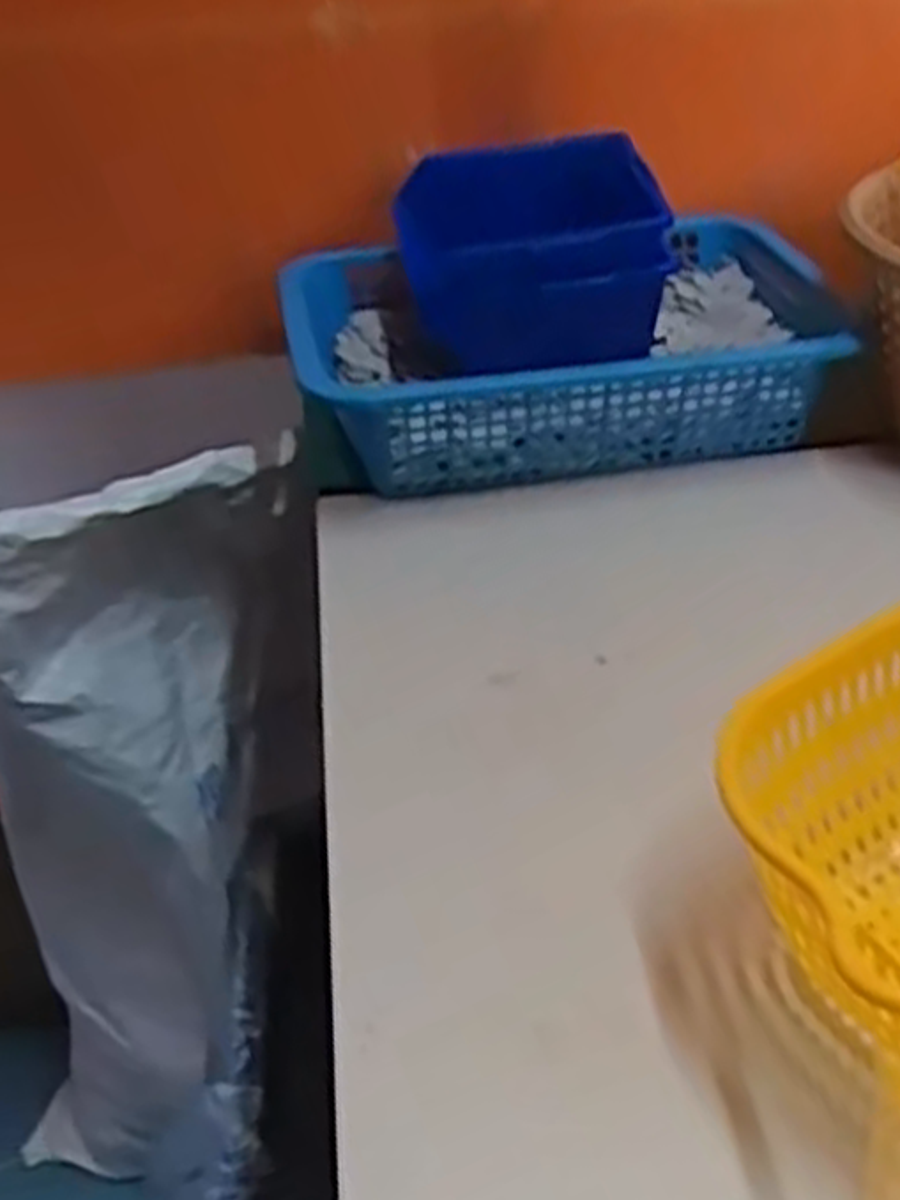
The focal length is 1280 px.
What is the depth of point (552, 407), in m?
0.67
